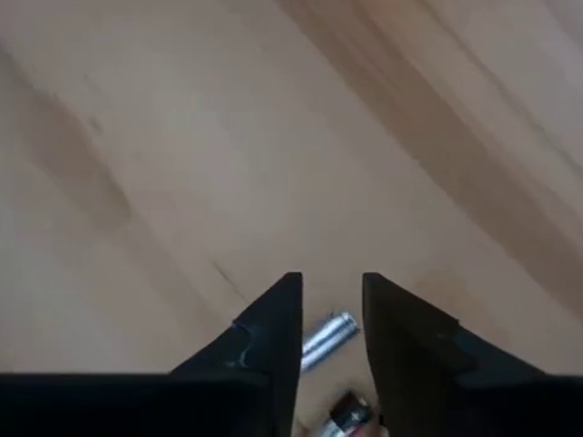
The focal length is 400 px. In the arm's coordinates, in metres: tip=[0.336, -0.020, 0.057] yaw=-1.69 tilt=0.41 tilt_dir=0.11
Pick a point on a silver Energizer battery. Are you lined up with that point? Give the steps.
Silver Energizer battery: at (336, 330)
Where the gripper would land: (330, 267)
Gap right in the picture ≈ 0.002 m
Gap up in the picture ≈ -0.026 m
Picture right, in the arm's axes = (cos(yaw), sin(yaw)) = (cos(-1.69), sin(-1.69)) = (-0.119, -0.993)
Picture up, in the arm's axes = (-sin(yaw), cos(yaw)) = (0.993, -0.119)
Move = gap right × picture right + gap up × picture up = 0.002 × (-0.119, -0.993) + (-0.026) × (0.993, -0.119) = (-0.026, 0.001) m
Goal = tip + move = (0.336, -0.020) + (-0.026, 0.001) = (0.310, -0.019) m
Distance to move = √((-0.026)² + 0.001²) = 0.026 m
Lined up (within 0.02 m)? 0.026 ≥ 0.02, so no
